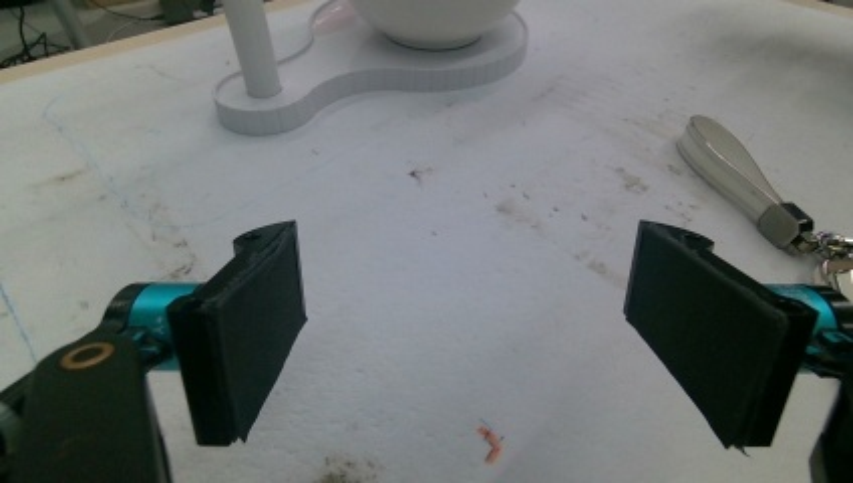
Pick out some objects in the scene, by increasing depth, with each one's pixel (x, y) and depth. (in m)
grey strap keychain: [711, 149], 0.233 m
white curved stand: [345, 57], 0.295 m

